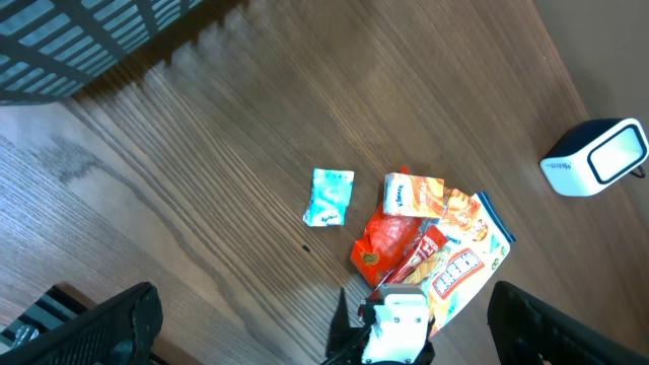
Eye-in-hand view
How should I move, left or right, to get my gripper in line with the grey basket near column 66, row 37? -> left
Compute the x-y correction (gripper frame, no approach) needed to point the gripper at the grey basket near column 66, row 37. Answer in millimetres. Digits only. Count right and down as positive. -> [-160, -65]
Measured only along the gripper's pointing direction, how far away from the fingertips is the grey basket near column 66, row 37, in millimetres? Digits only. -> 151
